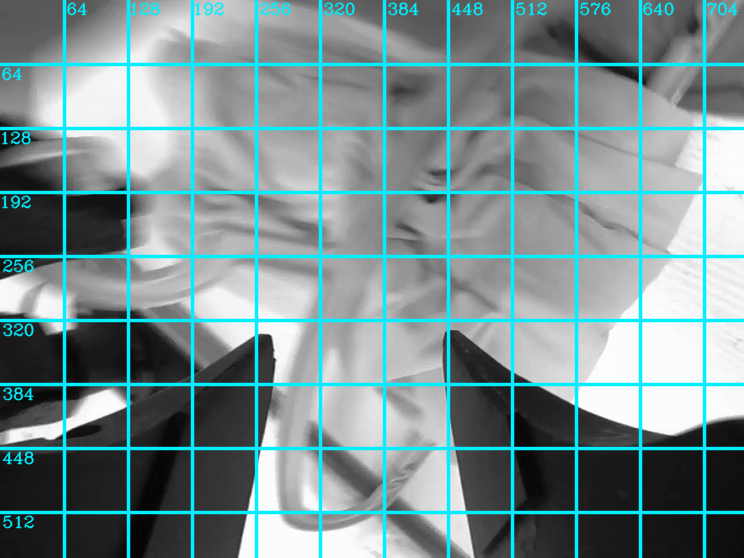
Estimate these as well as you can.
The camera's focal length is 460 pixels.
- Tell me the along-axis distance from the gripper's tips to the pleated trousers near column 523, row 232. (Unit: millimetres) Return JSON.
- {"answer_mm": 80}
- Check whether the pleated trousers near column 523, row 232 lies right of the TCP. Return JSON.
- {"answer": true}
